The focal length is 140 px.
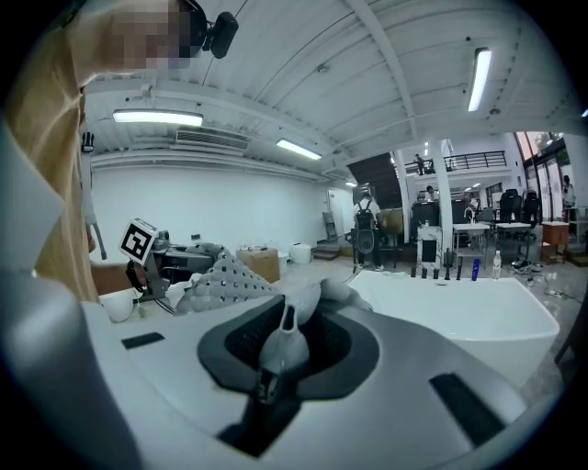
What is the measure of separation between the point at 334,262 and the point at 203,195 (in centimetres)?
333.9

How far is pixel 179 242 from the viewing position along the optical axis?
7.076 ft

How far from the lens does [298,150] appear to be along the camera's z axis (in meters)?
2.35

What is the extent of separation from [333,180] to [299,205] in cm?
196.6

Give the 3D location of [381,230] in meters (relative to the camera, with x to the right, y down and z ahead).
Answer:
(1.982, -0.014, 2.841)

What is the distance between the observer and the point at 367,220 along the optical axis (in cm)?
238.4

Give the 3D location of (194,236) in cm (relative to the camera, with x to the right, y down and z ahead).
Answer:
(-192.9, 9.5, 233.9)

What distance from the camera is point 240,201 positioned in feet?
9.60

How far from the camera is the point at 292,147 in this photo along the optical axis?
7.377 feet

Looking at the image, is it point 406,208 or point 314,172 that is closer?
point 406,208

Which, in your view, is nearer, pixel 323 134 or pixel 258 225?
pixel 323 134

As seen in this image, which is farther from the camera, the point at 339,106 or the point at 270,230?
the point at 270,230

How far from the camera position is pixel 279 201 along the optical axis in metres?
3.57

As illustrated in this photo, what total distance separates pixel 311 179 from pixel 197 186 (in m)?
3.25

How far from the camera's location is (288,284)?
8.093 ft

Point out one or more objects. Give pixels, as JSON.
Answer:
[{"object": "bathtub", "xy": [459, 307]}]

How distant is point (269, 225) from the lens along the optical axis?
133.28 inches

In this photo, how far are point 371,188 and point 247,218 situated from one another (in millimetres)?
3232
